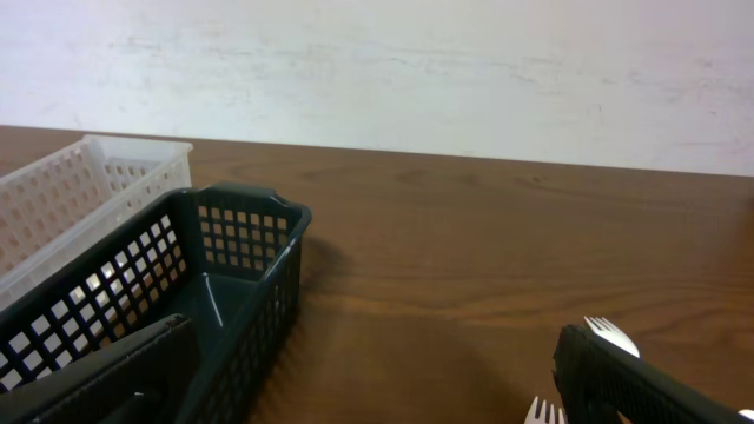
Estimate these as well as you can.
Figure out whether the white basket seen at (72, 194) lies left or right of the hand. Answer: Left
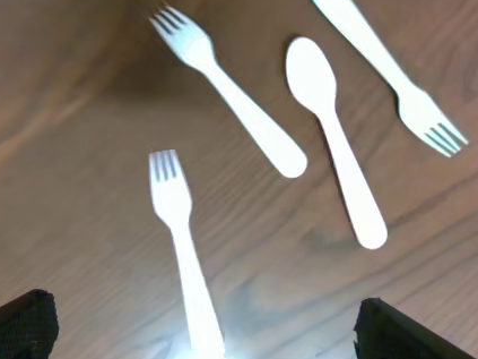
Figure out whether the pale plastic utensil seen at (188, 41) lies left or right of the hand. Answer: Left
